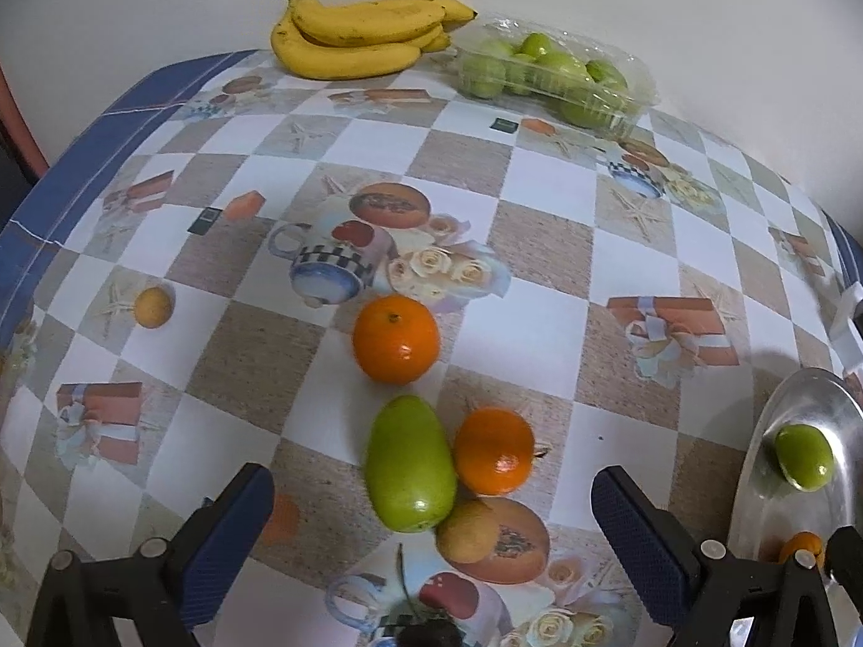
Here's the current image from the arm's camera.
Could a parallel gripper set to 20mm close around the orange at (x=396, y=335)? Return JSON.
Answer:
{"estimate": false}
To pick up the green mango at (x=410, y=479), how wide is it across? (in millimetres) Return JSON.
Answer:
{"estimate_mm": 34}
Is the orange at (x=396, y=335) nearer to the camera than the green mango at (x=410, y=479), or the other way round? Return JSON.
Answer:
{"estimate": "green mango"}
Need to know how long the green mango at (x=410, y=479) is before moving on. (in millimetres) Return JSON.
Answer:
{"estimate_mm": 54}
